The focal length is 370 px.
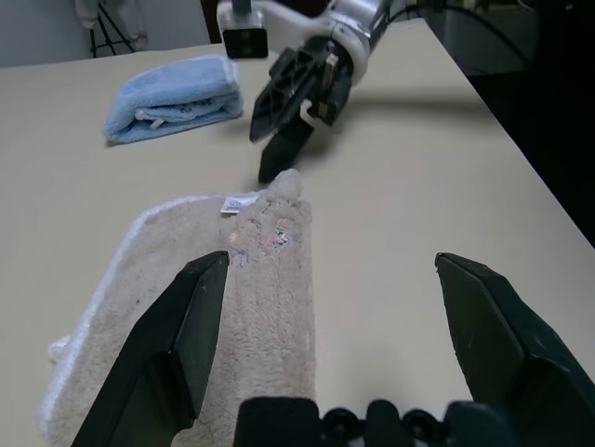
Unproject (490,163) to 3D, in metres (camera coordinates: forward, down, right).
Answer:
(0.317, -0.057, 0.168)

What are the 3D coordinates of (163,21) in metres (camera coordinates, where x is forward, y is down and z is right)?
(2.604, -1.484, -0.956)

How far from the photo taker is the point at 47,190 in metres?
0.382

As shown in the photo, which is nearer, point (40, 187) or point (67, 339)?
point (67, 339)

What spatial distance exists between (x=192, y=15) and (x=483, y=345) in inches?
121.58

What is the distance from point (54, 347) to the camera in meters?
0.229

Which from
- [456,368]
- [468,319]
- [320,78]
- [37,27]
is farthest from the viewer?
[37,27]

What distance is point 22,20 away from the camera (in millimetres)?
1891

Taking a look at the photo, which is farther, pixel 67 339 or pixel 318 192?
pixel 318 192

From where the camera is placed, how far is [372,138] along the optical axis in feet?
1.228

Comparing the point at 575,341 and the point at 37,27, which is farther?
the point at 37,27

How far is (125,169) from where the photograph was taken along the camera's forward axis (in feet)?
1.299

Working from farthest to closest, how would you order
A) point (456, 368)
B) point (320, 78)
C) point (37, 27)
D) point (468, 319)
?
point (37, 27)
point (320, 78)
point (456, 368)
point (468, 319)

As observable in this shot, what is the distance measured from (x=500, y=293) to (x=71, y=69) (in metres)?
0.906

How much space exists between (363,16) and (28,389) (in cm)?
36.6

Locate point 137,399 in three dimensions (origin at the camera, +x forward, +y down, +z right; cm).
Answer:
(6.8, 3.2, -3.0)

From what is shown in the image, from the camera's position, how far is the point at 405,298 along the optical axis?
0.224m

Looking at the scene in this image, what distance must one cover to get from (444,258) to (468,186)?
0.679 feet

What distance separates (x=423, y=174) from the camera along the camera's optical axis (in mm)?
317

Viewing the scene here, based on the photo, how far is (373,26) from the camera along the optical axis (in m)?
0.325

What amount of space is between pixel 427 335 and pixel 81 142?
46.9 cm

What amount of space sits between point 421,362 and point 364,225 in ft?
0.370

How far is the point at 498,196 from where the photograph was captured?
11.17 inches
